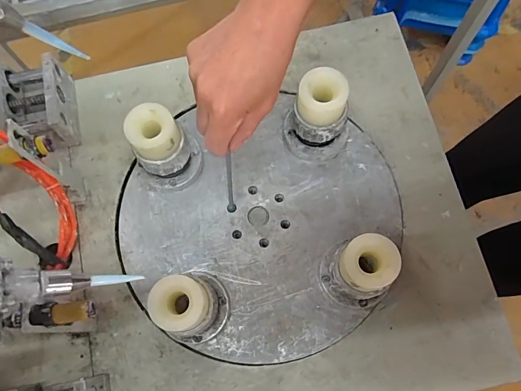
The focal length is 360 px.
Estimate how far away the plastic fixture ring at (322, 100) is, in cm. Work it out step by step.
Edge pixels: (322, 66), (322, 127)
Physical size ≈ 6.6 cm
Size in pixels = 127 - 66 = 61 px
Depth = focal length · physical size / size in pixels = 360 · 6.6 / 61 = 39.0 cm
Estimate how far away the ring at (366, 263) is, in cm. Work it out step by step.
Edge pixels: (338, 262), (401, 262)
Physical size ≈ 6.1 cm
Size in pixels = 401 - 338 = 63 px
Depth = focal length · physical size / size in pixels = 360 · 6.1 / 63 = 34.9 cm
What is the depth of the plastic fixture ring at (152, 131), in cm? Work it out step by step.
Edge pixels: (152, 102), (152, 161)
Physical size ≈ 6.3 cm
Size in pixels = 161 - 102 = 59 px
Depth = focal length · physical size / size in pixels = 360 · 6.3 / 59 = 38.4 cm
